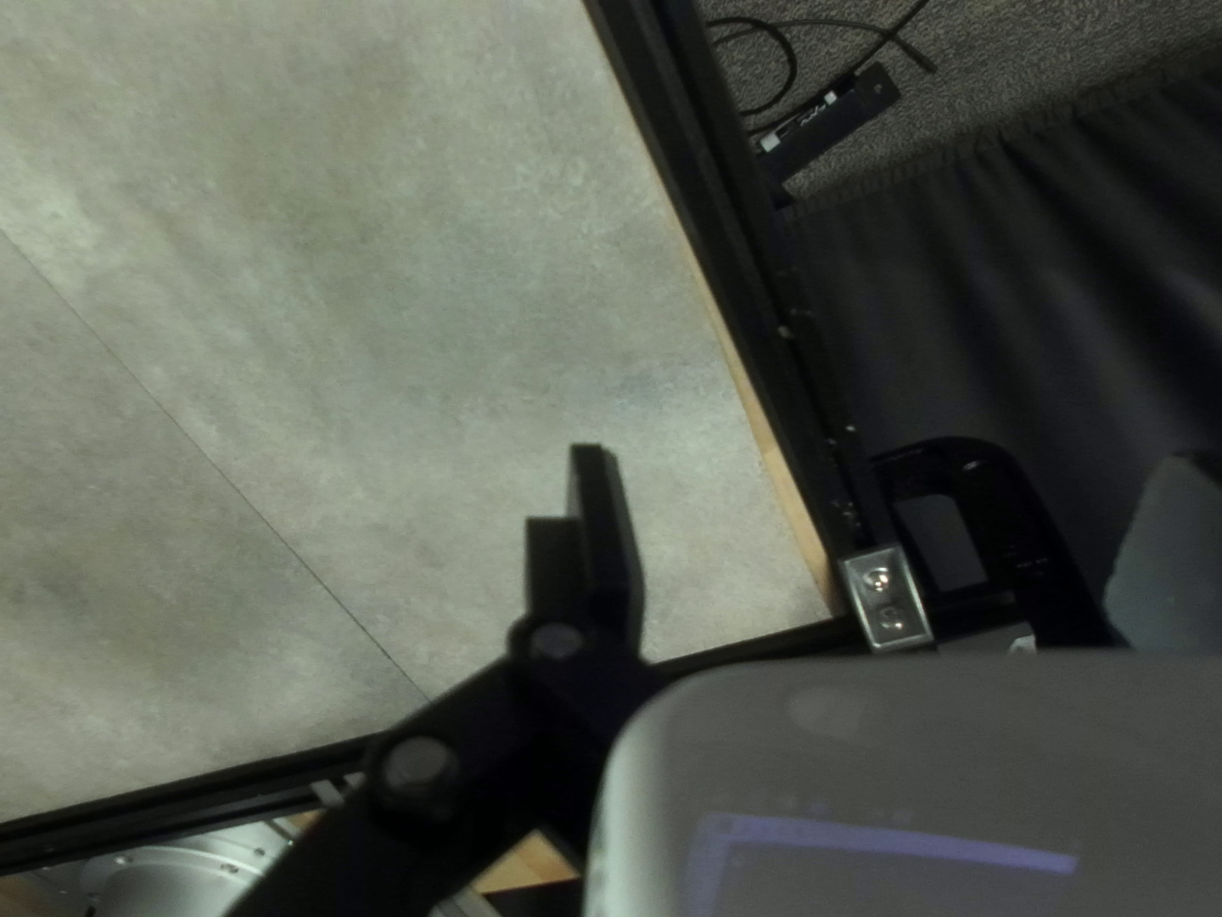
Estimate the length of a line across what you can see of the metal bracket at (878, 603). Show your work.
Actual span ≈ 2.0 cm
Opposite edges: (854, 612), (917, 591)
Span in pixels = √((917 − 854)² + (612 − 591)²) = 66 px
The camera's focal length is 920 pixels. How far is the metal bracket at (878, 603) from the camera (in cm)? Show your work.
Distance from the camera = focal length × actual span ÷ span in pixels = 920 × 2.0 ÷ 66 = 27.9 cm
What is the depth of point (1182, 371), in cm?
63.0
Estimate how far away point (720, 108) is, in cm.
21.1
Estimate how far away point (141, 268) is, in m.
0.253
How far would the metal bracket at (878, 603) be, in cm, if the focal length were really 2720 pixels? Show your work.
Distance from the camera = focal length × actual span ÷ span in pixels = 2720 × 2.0 ÷ 66 = 82.4 cm
